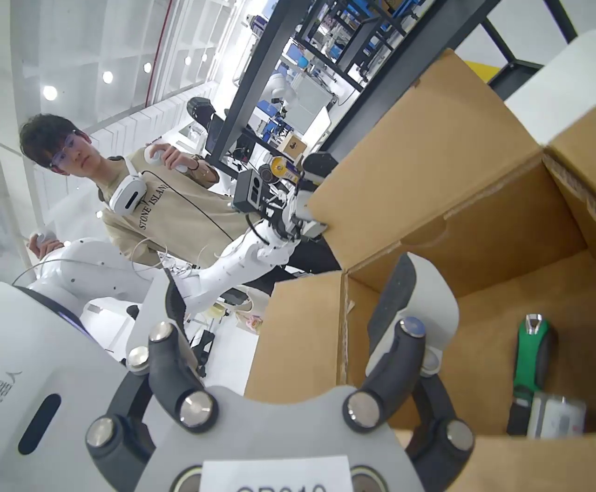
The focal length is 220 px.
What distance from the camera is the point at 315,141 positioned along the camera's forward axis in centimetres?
157.6

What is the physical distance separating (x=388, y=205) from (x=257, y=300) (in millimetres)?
1085

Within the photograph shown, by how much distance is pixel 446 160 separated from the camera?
0.711ft

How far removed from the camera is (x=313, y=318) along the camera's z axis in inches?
11.72

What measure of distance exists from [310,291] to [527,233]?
0.851ft

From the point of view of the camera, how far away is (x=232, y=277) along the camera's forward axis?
0.588 meters

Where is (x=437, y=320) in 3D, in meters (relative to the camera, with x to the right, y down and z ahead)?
(0.051, 0.024, 0.074)

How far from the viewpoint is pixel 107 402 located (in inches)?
12.62

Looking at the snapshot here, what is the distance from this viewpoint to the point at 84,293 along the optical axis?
1.308 ft

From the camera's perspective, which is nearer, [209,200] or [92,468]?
[92,468]

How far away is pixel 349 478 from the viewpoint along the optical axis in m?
0.051

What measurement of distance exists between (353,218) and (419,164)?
100mm

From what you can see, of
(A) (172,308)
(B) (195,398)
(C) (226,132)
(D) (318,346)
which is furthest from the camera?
(C) (226,132)

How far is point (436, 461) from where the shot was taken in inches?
2.39

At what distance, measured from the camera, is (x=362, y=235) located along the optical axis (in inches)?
11.55

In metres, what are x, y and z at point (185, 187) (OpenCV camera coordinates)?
(-0.420, -0.257, 0.921)

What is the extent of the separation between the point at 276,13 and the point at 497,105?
52.6cm

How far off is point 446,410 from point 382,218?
0.749 ft

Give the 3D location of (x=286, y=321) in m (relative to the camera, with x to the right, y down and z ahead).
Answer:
(-0.002, 0.103, 0.327)

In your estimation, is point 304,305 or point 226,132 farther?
point 226,132

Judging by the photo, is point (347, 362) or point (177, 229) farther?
point (177, 229)

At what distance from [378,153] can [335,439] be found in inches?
11.19

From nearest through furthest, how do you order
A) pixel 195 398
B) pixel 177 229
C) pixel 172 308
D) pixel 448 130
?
pixel 195 398
pixel 172 308
pixel 448 130
pixel 177 229
